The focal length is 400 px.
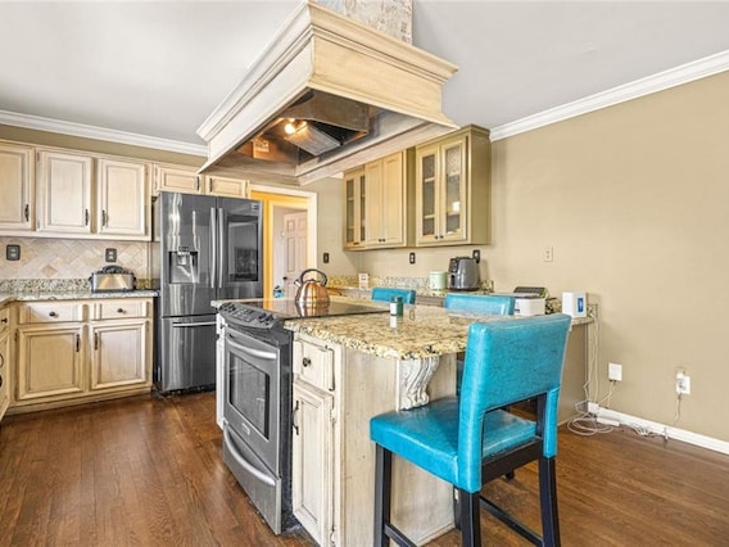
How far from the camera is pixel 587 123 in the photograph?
3173 millimetres

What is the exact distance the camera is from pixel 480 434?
3.65 ft

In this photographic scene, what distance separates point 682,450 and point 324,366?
2.49 m

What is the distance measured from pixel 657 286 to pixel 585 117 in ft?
4.56

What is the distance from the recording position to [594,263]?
10.2 ft

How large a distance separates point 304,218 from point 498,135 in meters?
2.81

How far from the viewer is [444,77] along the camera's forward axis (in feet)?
5.36

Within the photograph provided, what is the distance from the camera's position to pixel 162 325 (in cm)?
339

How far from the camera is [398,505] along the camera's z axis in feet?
5.11

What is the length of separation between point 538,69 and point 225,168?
2.12 m

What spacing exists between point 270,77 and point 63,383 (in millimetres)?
3007

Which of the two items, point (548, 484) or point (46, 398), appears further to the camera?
point (46, 398)

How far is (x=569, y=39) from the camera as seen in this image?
2.34m

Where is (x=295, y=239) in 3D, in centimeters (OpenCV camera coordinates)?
(-99, -49, 576)

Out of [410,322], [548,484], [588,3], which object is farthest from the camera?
[588,3]

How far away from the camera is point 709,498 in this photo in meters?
2.00

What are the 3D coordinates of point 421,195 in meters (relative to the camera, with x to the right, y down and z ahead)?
(0.58, -0.79, 4.11)

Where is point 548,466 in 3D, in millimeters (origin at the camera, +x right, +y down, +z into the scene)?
(605, 635, 1339)

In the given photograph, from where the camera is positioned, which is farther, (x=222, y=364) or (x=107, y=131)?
(x=107, y=131)

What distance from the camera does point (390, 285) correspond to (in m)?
4.82

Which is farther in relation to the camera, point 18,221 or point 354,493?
point 18,221

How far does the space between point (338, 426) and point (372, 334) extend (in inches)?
14.6

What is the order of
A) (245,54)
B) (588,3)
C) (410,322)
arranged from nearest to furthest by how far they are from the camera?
(410,322) < (588,3) < (245,54)
